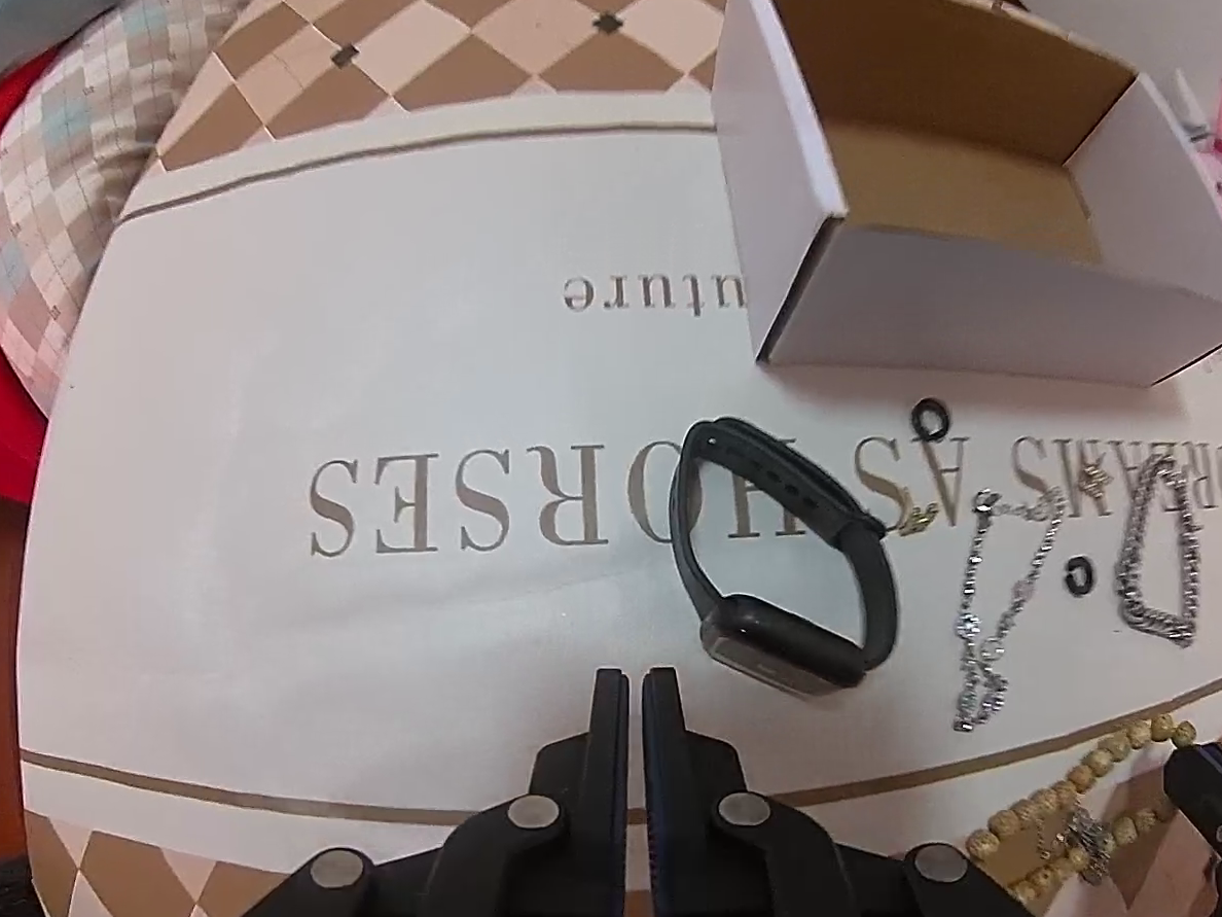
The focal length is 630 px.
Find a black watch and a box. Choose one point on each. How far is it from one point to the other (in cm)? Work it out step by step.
Black watch: at (776, 646), depth ~ 13.3 cm
Box: at (953, 186), depth ~ 20.1 cm
Gap in the image plane ~ 18.7 cm
Depth gap = 20.1 - 13.3 = 6.8 cm
Straight-line distance = sqrt(gap in the image plane**2 + depth gap**2) = sqrt(18.7**2 + 6.8**2) = 19.9 cm
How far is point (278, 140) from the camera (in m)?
0.20
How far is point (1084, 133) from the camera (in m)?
0.19
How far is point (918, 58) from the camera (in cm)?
17.2
